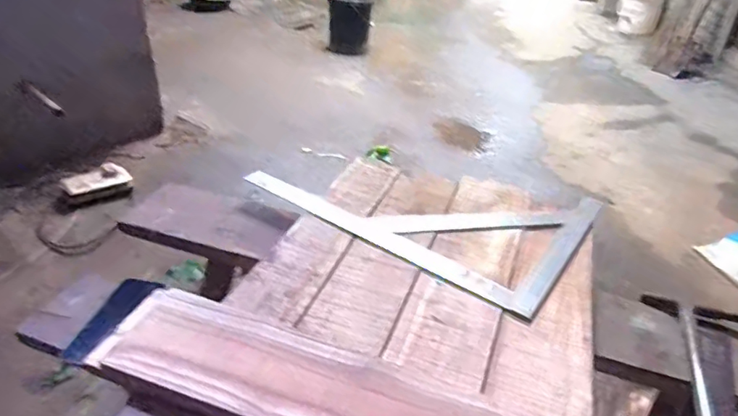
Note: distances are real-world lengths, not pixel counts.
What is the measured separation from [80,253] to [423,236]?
1.11m

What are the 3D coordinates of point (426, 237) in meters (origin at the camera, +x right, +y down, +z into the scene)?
(0.103, 0.053, 0.923)

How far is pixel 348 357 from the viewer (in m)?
0.66

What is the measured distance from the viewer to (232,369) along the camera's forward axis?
0.63 metres

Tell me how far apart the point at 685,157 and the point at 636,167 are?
0.29 m

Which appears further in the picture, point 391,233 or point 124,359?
point 391,233

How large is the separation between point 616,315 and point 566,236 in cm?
16.5

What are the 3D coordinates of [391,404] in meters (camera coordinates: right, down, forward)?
(0.026, 0.224, 0.598)

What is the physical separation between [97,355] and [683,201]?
6.916 feet

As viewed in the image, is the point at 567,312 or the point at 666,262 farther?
the point at 666,262

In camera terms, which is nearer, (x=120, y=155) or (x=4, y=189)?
(x=4, y=189)

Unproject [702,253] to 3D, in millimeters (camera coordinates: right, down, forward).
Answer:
(1166, 157, 1756)

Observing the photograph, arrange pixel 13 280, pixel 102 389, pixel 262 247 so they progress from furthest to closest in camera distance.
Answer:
pixel 13 280
pixel 102 389
pixel 262 247

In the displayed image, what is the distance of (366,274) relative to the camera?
2.718ft

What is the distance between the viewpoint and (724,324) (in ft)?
2.63

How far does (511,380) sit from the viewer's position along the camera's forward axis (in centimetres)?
67.0

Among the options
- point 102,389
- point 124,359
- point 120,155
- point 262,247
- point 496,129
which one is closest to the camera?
point 124,359

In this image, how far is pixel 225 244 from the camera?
999mm

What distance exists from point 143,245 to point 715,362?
1407mm

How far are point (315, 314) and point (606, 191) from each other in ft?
5.37

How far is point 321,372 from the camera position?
633 millimetres

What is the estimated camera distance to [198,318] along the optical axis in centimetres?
68.8

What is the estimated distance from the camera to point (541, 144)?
95.20 inches
